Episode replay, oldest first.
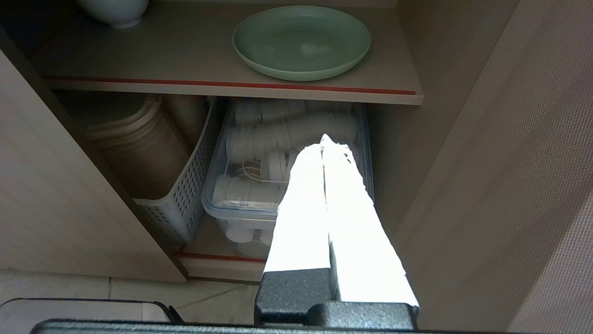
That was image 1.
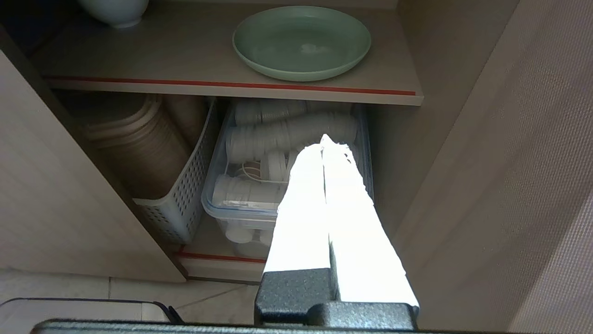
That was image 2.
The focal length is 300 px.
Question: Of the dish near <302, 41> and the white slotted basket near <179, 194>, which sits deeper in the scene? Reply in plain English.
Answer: The more distant is the white slotted basket.

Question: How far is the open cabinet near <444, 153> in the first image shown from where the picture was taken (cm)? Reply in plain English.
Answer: About 31.2 cm from the camera.

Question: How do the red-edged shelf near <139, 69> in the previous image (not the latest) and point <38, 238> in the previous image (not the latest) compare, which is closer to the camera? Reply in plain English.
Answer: The red-edged shelf near <139, 69> in the previous image (not the latest) is in front.

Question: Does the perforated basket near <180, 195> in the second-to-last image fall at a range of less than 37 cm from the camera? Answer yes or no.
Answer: No

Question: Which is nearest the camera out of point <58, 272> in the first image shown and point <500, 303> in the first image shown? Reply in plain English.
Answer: That would be point <500, 303> in the first image shown.

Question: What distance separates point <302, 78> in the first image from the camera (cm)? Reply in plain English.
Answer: Maybe 38.7 cm.

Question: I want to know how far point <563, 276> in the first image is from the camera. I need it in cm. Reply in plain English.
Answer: Roughly 17.7 cm.

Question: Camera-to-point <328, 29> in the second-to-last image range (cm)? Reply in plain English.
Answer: Approximately 49.2 cm.

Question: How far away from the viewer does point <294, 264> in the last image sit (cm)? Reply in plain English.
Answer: It's 7.3 cm away.

